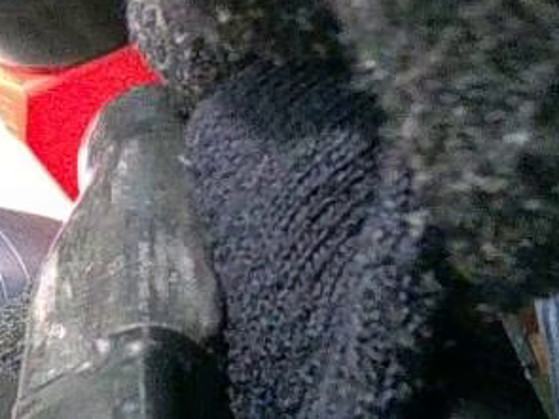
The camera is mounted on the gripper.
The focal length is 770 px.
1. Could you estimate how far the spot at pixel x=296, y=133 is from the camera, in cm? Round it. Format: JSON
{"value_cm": 6}
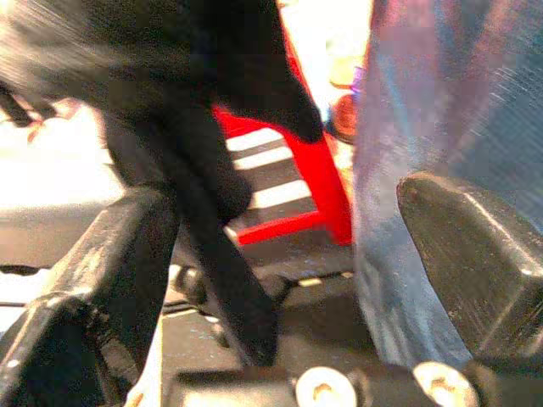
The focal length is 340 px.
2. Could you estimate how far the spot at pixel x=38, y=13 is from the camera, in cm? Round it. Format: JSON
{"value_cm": 7}
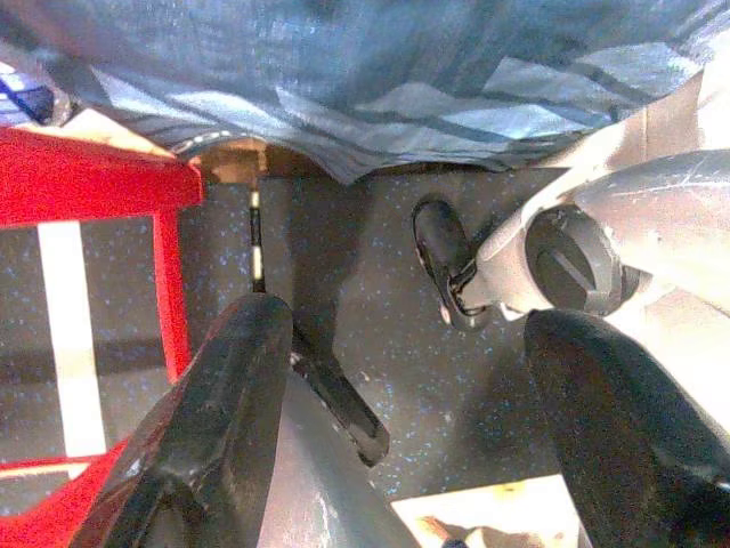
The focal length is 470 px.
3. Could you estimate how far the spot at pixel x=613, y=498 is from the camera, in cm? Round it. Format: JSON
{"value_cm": 7}
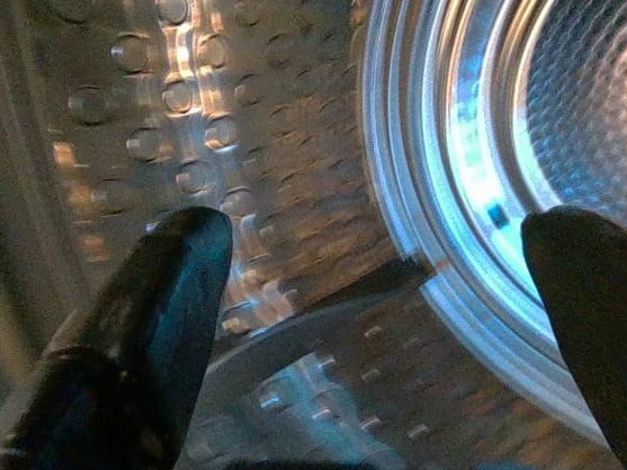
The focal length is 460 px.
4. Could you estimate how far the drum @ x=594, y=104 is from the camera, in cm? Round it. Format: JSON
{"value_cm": 42}
